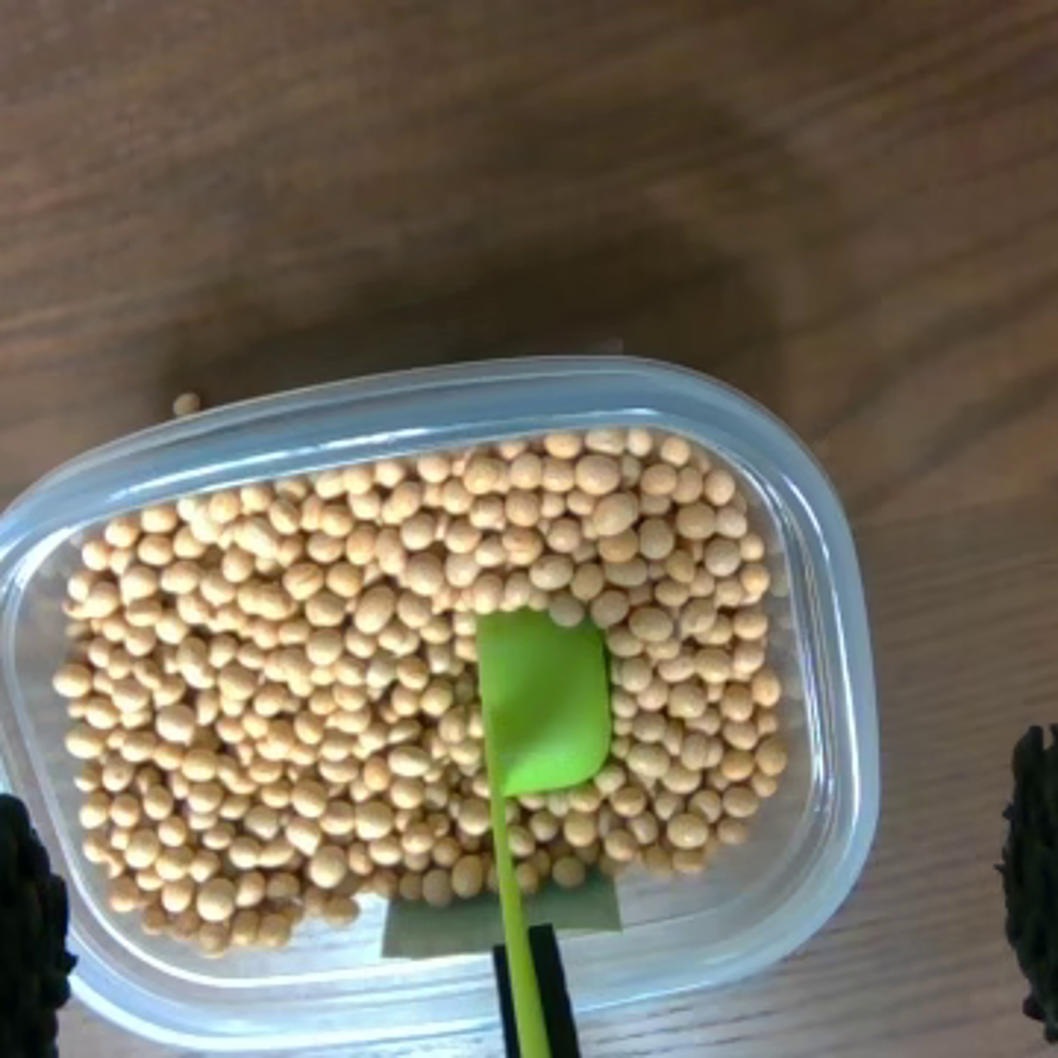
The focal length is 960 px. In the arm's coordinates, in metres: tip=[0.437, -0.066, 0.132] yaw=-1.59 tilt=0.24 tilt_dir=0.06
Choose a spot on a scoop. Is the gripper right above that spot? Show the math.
Scoop: at (542, 659)
Going straight down, the gripper lands at: (507, 633)
Gap right in the image: about 0.006 m
Gap up in the image: about -0.005 m
Image right, in the arm's axes = (cos(yaw), sin(yaw)) = (cos(-1.59), sin(-1.59)) = (-0.019, -1.000)
Image up, in the arm's axes = (-sin(yaw), cos(yaw)) = (1.000, -0.019)
Move = gap right * image right + gap up * image up = 0.006 * (-0.019, -1.000) + (-0.005) * (1.000, -0.019) = (-0.005, -0.006) m
Goal = tip + move = (0.437, -0.066) + (-0.005, -0.006) = (0.432, -0.072) m
Length of the move = sqrt((-0.005)^2 + (-0.006)^2) = 0.008 m
Lined up (within 0.02 m)? 0.008 < 0.02, so yes
